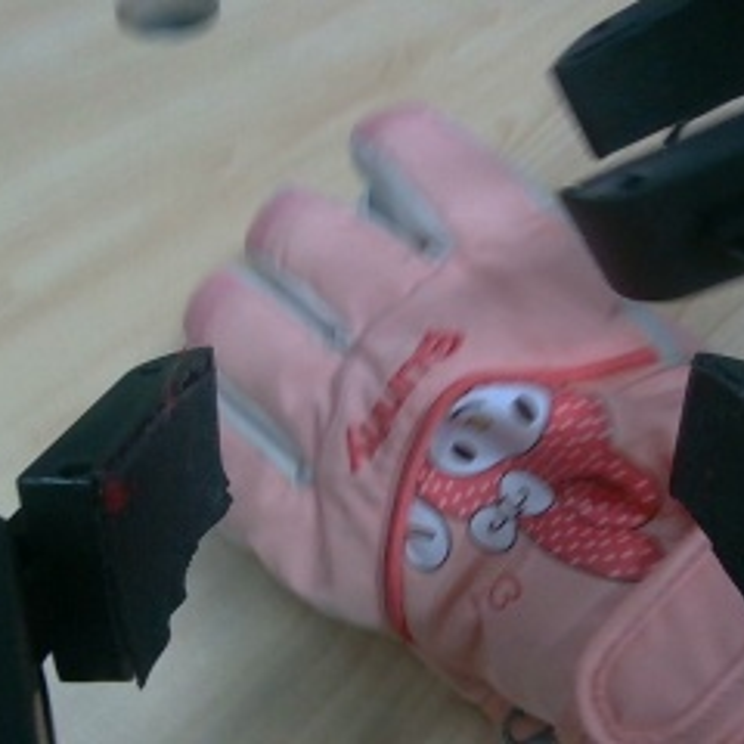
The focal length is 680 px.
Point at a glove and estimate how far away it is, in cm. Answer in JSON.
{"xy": [454, 385], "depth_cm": 12.8}
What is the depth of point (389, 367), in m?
0.136
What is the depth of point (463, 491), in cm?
13.0
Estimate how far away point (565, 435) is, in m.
0.124
